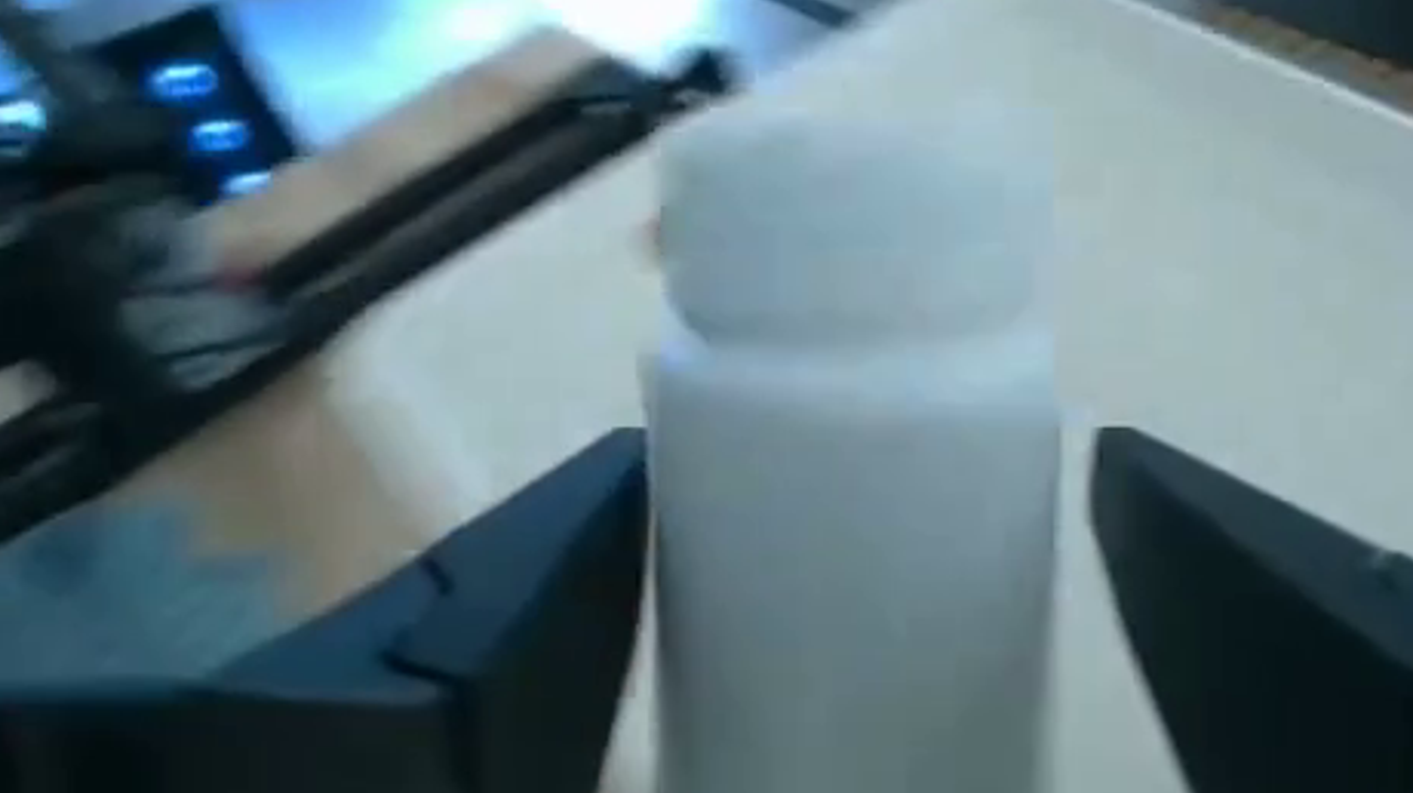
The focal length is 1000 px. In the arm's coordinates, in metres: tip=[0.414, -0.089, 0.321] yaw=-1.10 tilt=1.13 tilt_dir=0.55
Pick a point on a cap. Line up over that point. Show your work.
Cap: pixel (855, 225)
Where the gripper would land: (899, 488)
Offset right in the image ~ 0.000 m
Offset up in the image ~ 0.004 m
Image right, in the arm's axes = (cos(yaw), sin(yaw)) = (cos(-1.10), sin(-1.10)) = (0.454, -0.891)
Image up, in the arm's axes = (-sin(yaw), cos(yaw)) = (0.891, 0.454)
Move = offset right * image right + offset up * image up = 0.000 * (0.454, -0.891) + 0.004 * (0.891, 0.454) = (0.004, 0.002) m
Target = tip + move = (0.414, -0.089) + (0.004, 0.002) = (0.418, -0.087) m
Length of the move = sqrt(0.004**2 + 0.002**2) = 0.004 m
Lined up before the move (within 0.02 m)? 0.004 < 0.02, so yes
